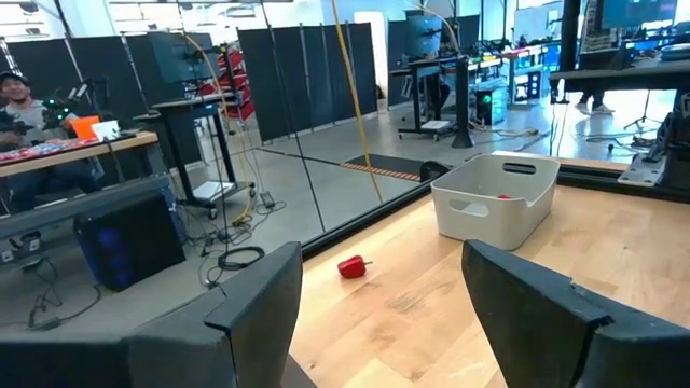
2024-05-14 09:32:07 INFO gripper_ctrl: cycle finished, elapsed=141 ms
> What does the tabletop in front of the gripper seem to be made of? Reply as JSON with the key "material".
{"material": "wood"}
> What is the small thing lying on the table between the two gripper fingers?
A red pepper, possibly a toy
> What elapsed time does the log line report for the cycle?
The log line reports an elapsed time of 141 ms.
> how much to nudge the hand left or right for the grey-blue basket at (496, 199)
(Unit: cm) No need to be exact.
19 cm right
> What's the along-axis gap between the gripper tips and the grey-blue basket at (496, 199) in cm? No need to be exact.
about 34 cm
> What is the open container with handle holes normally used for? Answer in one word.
Storage
